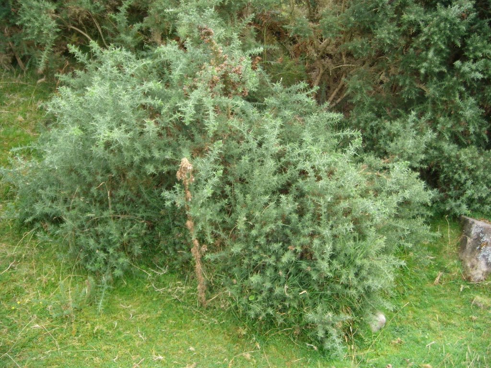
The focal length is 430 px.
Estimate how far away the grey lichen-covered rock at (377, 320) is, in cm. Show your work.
Edge pixels: (370, 327), (385, 316)
Actual size ≈ 16.8 cm
Size in the image = √((385 - 370)² + (327 - 316)²) = 19 px
Distance from the camera = focal length × actual size / size in the image = 430 × 16.8 / 19 = 380.2 cm
